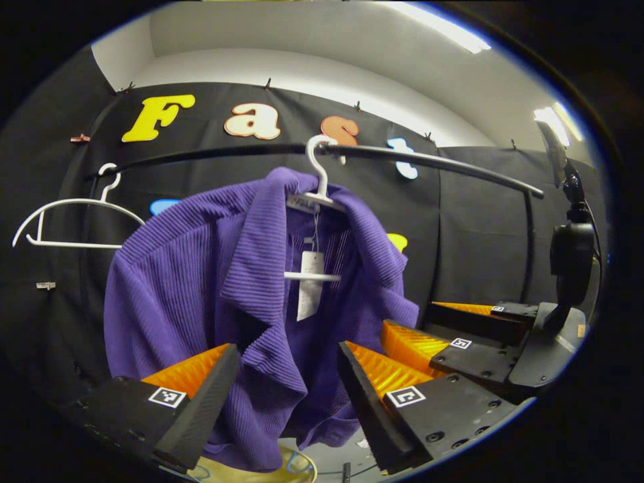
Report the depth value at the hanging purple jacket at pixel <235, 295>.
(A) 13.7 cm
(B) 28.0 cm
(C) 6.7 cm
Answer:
(A)
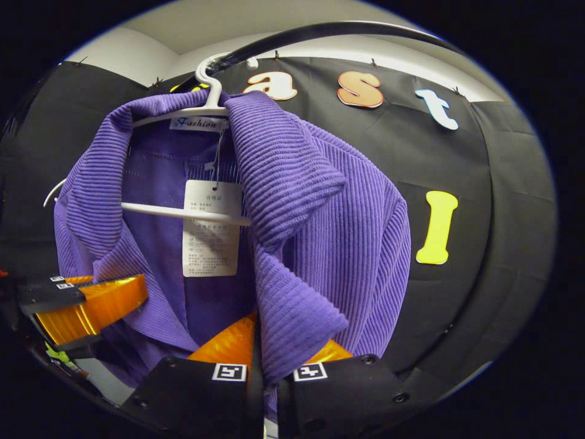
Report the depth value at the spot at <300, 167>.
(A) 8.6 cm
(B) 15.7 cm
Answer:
(A)
